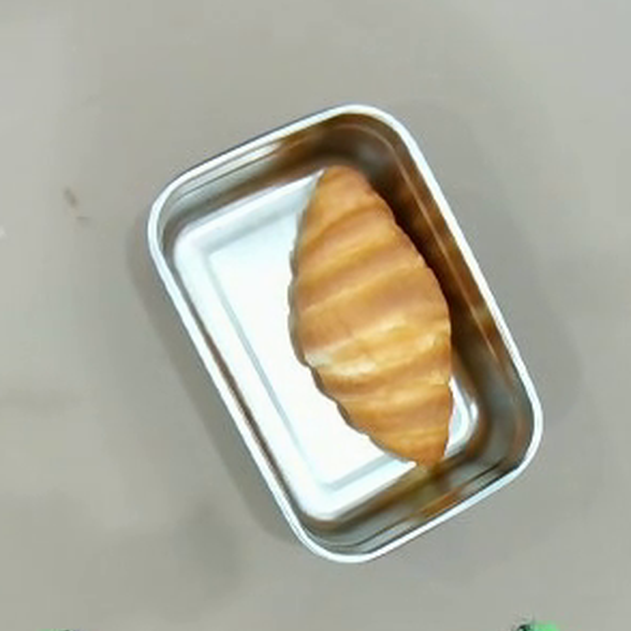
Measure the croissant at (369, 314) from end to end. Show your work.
Real span ≈ 12.2 cm
Edges: (366, 178), (373, 440)
Span in pixels = sqrt((373 - 366)^2 + (440 - 178)^2) = 262 px
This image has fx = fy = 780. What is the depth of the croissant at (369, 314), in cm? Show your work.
Depth = focal length * real span / span in pixels = 780 * 12.2 / 262 = 36.3 cm
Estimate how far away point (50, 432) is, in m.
0.36
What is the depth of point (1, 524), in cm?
36.3
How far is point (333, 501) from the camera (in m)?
0.38
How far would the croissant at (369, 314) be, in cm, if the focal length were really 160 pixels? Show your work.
Depth = focal length * real span / span in pixels = 160 * 12.2 / 262 = 7.5 cm
